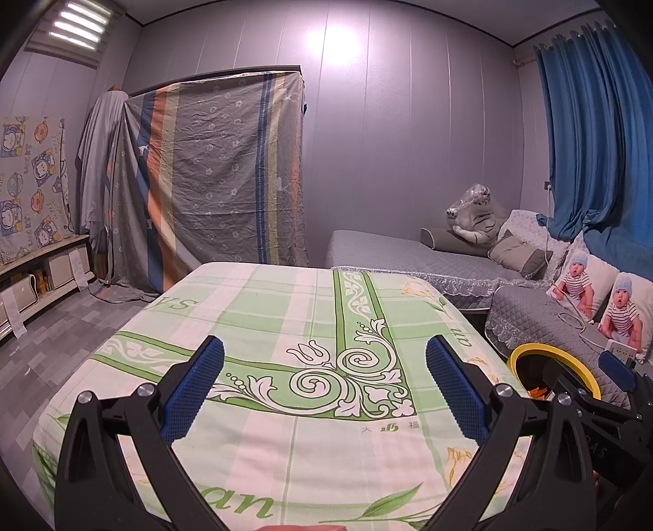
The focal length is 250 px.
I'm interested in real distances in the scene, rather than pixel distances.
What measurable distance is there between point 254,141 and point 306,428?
1576mm

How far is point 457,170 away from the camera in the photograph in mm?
1962

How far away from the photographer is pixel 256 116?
135.4cm

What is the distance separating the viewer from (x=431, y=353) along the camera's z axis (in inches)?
4.14

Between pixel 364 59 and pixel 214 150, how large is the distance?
154.6cm

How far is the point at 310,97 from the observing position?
1.778 m

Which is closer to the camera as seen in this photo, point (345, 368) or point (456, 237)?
point (345, 368)

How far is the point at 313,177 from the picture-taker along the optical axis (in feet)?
6.546

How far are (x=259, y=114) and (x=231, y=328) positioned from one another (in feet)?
4.747

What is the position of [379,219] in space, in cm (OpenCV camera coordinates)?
(45.4, -39.9, 210.4)

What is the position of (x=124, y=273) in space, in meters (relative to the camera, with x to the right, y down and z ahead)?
(-1.713, 0.067, 1.609)

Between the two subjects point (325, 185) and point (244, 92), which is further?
point (325, 185)

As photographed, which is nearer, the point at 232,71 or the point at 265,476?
the point at 265,476

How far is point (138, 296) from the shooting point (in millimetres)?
1533

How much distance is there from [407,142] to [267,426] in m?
2.208

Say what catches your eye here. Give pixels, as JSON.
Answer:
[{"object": "back wall", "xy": [333, 44]}]

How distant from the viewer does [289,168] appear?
1.496 metres

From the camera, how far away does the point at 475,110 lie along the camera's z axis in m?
1.773
